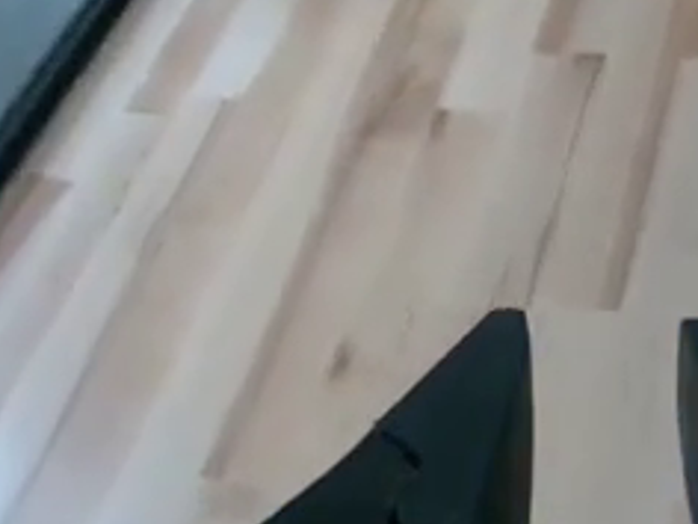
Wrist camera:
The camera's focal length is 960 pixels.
The distance between the lens and the spot at (320, 42) is 603 millimeters.
The distance between the lens and the spot at (226, 401) is 484 millimeters.
The distance between the lens and the spot at (560, 34) is 526 millimeters.
The distance between the lens and the spot at (436, 451) is 73 millimeters.
The distance between the lens and the spot at (365, 232) is 506 millimeters.
The distance between the lens and the spot at (388, 294) is 478 millimeters.
The spot at (13, 377) is at a depth of 549 millimeters.
